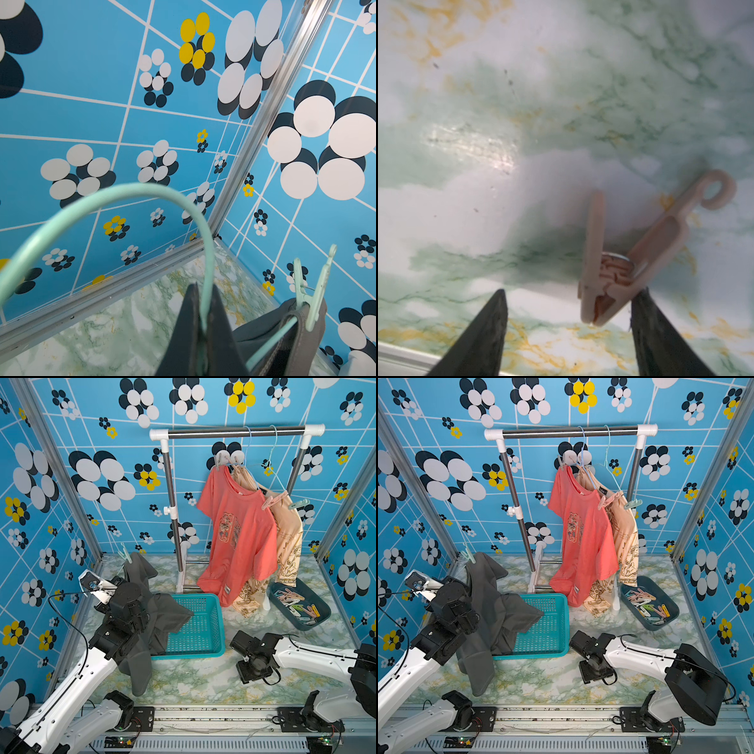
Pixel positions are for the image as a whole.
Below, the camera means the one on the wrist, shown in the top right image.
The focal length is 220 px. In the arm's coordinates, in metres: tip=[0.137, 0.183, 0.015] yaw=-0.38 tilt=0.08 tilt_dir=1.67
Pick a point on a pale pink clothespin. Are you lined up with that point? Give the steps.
Pale pink clothespin: pixel (642, 243)
Going straight down, the gripper lands at: (564, 284)
Offset right in the image ≈ 0.032 m
Offset up in the image ≈ 0.026 m
Image right, in the arm's axes = (cos(yaw), sin(yaw)) = (cos(-0.38), sin(-0.38)) = (0.929, -0.371)
Image up, in the arm's axes = (-sin(yaw), cos(yaw)) = (0.371, 0.929)
Move = offset right × image right + offset up × image up = 0.032 × (0.929, -0.371) + 0.026 × (0.371, 0.929) = (0.039, 0.012) m
New position = tip + move = (0.137, 0.183) + (0.039, 0.012) = (0.176, 0.195) m
Length of the move = √(0.039² + 0.012²) = 0.041 m
Lined up (within 0.02 m)? 0.041 ≥ 0.02, so no
